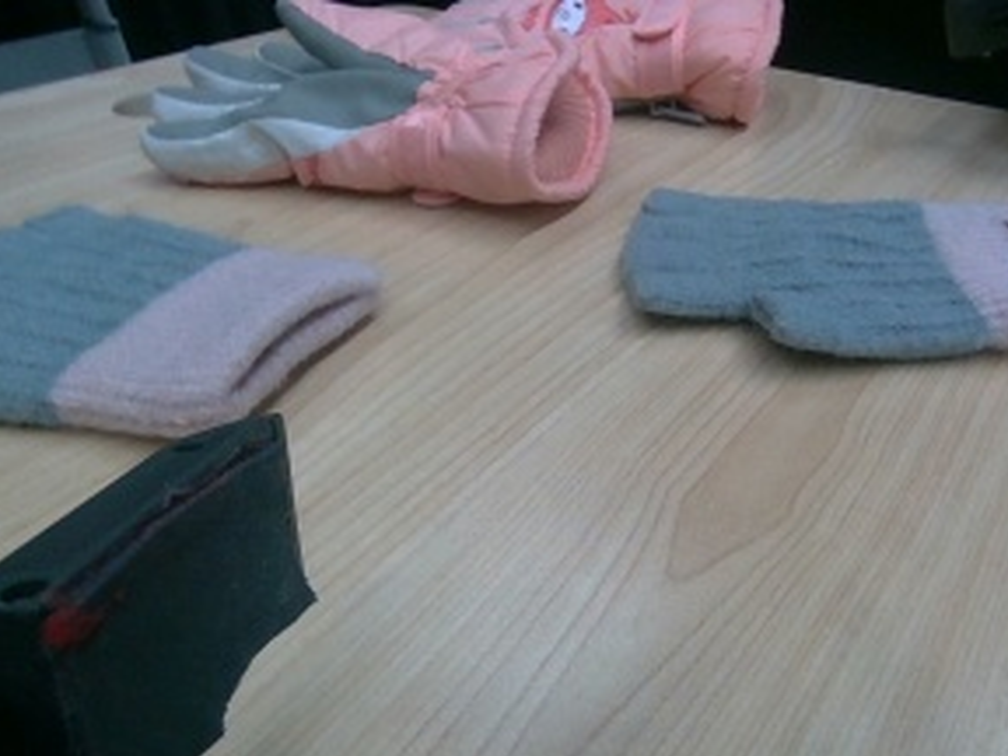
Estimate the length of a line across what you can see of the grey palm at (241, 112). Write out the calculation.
True size ≈ 9.7 cm
Endpoints: (155, 162), (359, 45)
Size in the image = √((359 − 155)² + (162 − 45)²) = 235 px
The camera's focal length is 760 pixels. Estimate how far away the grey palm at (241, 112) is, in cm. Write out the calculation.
Distance = focal length × true size / size in the image = 760 × 9.7 / 235 = 31.4 cm
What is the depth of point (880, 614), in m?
0.155
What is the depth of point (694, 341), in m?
0.230
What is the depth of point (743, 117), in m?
0.368
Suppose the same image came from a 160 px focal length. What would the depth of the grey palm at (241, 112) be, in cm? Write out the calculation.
Distance = focal length × true size / size in the image = 160 × 9.7 / 235 = 6.6 cm
